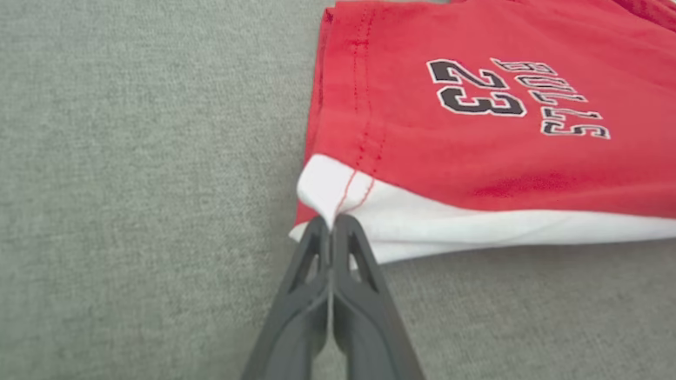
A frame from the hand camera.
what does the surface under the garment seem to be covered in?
woven fabric

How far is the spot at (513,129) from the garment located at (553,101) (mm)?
33 mm

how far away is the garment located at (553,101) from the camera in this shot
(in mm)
173 mm

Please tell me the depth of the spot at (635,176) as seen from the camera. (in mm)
162 mm

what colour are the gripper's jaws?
dark grey

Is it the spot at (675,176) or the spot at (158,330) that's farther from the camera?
The spot at (675,176)

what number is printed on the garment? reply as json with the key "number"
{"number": 23}

